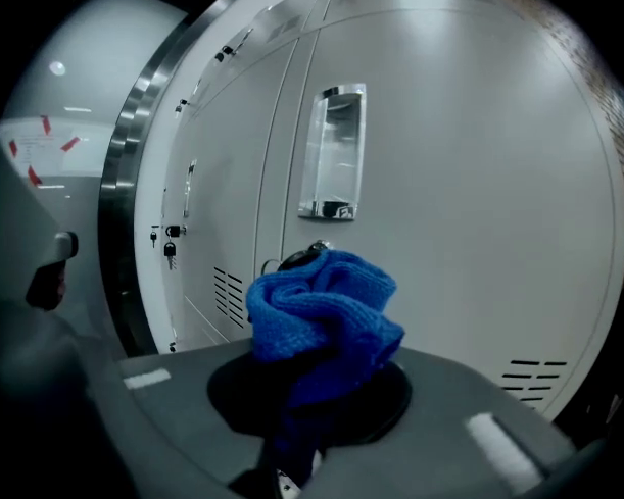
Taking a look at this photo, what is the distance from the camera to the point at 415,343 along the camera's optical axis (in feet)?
0.237

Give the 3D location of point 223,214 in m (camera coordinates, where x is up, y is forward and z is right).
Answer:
(0.041, 0.166, -0.104)

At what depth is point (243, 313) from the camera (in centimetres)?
15.5

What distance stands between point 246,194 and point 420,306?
0.166 meters

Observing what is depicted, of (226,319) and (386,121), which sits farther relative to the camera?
(226,319)

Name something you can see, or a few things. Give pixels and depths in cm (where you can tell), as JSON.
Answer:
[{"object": "key", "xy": [304, 258]}, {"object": "handle", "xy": [333, 152], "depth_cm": 9.3}, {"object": "cloth", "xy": [318, 317]}]

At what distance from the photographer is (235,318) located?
165 millimetres

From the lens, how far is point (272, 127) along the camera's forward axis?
0.399 ft

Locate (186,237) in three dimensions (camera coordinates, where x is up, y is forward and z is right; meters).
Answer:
(0.024, 0.246, -0.238)

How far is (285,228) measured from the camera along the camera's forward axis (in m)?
0.117

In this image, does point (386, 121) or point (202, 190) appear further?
point (202, 190)

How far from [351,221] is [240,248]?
114 mm

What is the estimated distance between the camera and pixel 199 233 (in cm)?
20.8

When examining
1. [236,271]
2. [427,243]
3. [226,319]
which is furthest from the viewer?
[226,319]

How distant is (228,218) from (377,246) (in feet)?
0.509

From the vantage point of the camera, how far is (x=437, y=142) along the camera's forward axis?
0.199ft

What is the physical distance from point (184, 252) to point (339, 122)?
0.335m

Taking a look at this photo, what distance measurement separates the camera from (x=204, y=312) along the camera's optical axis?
0.722ft
